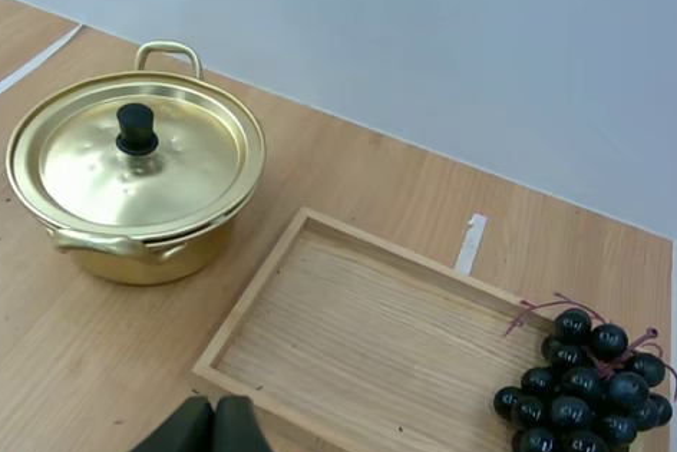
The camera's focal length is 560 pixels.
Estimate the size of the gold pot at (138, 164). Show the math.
Physical size ≈ 16.6 cm
Edge pixels: (80, 84), (213, 258)
Size in pixels = √((213 - 80)² + (258 - 84)²) = 219 px
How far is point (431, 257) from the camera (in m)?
0.44
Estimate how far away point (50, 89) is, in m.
0.53
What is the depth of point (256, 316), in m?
0.38
